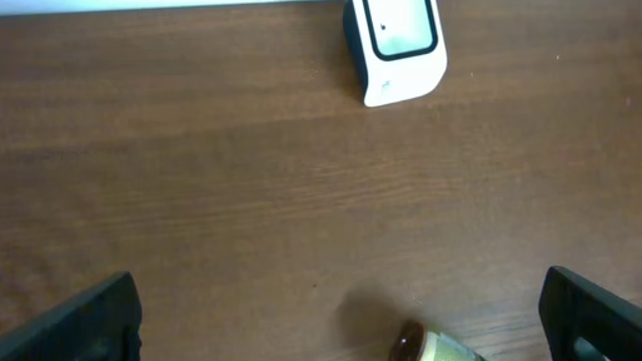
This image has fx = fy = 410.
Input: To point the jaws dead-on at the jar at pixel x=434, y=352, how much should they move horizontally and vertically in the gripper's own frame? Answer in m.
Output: right by 0.078 metres / down by 0.233 metres
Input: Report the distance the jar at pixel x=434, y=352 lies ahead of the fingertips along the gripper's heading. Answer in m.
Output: approximately 0.161 metres
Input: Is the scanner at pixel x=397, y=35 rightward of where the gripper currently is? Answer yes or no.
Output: yes
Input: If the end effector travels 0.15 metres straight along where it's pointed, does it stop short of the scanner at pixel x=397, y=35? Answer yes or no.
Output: yes
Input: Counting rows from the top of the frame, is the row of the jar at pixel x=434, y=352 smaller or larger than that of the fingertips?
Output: larger
